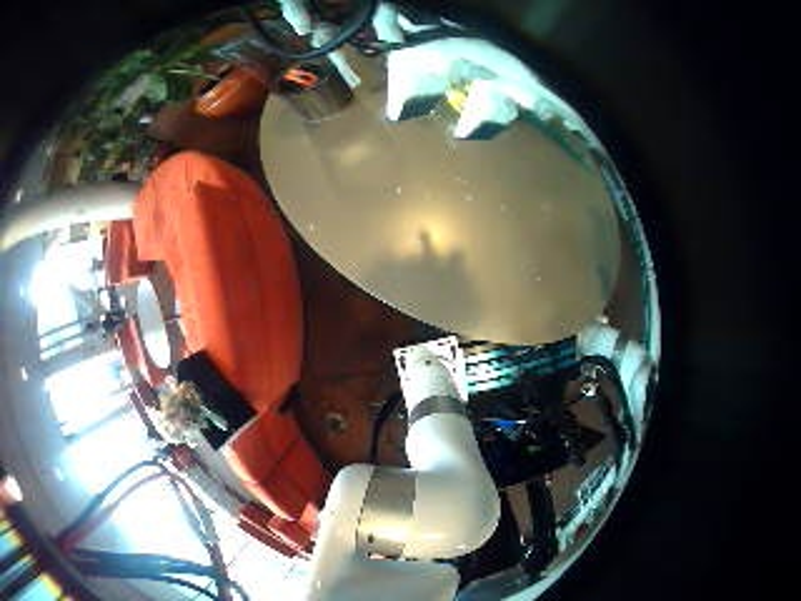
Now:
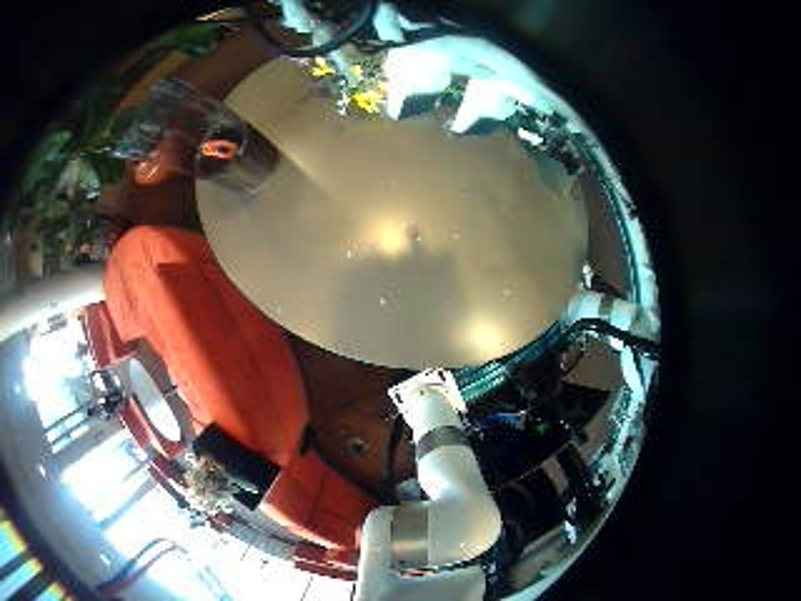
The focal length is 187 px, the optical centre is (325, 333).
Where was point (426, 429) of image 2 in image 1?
[428, 394]
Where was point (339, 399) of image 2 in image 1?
[333, 369]
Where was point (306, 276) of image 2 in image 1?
[349, 202]
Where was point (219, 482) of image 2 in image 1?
[191, 411]
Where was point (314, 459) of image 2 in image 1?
[290, 420]
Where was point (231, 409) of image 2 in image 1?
[227, 340]
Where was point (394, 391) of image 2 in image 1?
[399, 353]
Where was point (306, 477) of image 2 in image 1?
[277, 435]
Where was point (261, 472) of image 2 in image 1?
[236, 411]
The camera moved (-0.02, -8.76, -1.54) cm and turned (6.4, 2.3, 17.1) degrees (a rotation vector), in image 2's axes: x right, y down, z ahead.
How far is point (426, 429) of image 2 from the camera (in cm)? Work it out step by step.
Match in image 1: (428, 394)
Lens distortion: too large to triangulate
Estimated depth ≈ 26.6 cm
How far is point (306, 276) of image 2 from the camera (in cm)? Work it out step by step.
Match in image 1: (349, 202)
Lens distortion: too large to triangulate
Estimated depth ≈ 30.2 cm
